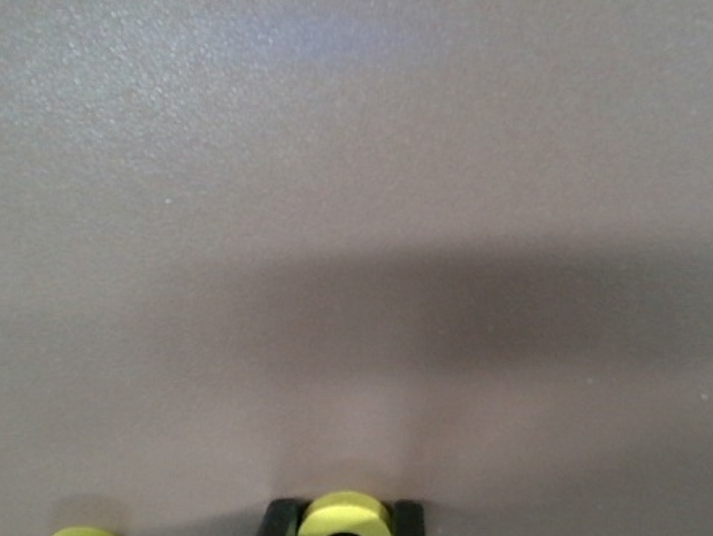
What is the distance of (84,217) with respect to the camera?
0.147 meters

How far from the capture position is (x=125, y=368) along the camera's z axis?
15.1cm

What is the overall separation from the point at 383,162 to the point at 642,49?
2.45 inches

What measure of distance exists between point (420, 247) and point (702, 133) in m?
0.069

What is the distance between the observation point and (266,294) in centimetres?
14.7

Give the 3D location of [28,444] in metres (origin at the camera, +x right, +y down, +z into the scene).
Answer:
(-0.081, 0.044, 0.154)

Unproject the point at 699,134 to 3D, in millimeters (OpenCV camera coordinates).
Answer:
(77, -30, 139)

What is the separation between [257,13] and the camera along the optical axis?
5.51 inches

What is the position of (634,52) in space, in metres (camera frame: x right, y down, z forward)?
(0.061, -0.047, 0.137)

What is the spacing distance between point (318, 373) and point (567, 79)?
0.287 feet

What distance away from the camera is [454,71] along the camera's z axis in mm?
140

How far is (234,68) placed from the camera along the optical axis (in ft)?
0.464

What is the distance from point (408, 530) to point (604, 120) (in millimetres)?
103

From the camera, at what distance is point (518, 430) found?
0.488 ft

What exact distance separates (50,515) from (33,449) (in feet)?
0.059

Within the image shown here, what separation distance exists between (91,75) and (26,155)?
0.023m

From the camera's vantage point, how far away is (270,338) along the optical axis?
5.84 inches

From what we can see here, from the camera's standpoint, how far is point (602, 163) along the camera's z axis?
0.140 m
